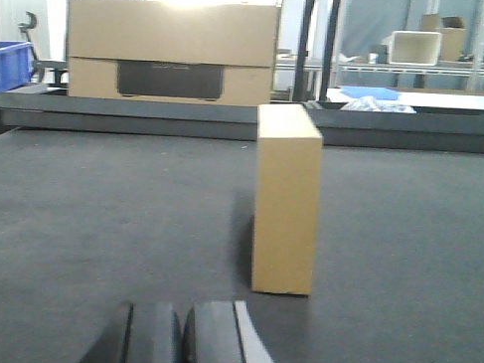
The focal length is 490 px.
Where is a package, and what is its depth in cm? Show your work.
Position in the image: (152, 51)
Opposite edges: (68, 46), (273, 56)
Apparent size = √((273 − 68)² + (56 − 46)²) = 205 px
Real size ≈ 49.7 cm
Distance from the camera = focal length × real size ÷ apparent size = 490 × 49.7 ÷ 205 = 118.8 cm
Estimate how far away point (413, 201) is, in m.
0.723
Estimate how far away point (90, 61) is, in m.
1.223
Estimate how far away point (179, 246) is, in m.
0.554
